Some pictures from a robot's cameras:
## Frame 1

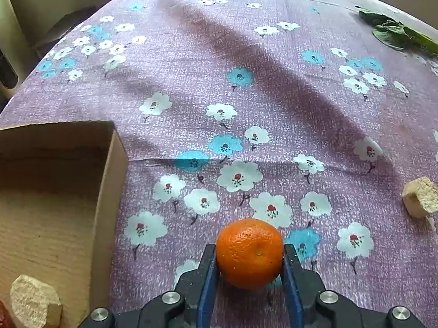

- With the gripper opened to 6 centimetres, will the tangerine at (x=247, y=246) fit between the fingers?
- yes
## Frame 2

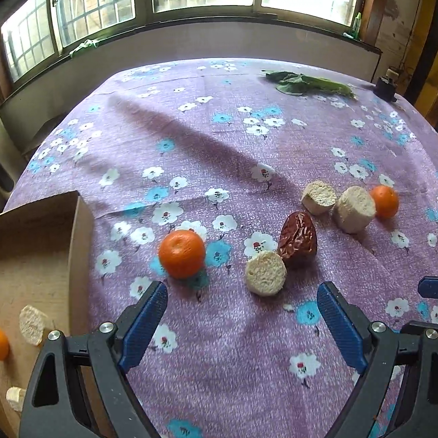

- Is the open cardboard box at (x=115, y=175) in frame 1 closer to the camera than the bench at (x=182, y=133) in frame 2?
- yes
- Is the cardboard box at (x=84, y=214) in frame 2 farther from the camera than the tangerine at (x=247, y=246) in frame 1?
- yes
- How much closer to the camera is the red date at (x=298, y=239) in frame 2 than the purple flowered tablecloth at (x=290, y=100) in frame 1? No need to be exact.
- 4 centimetres
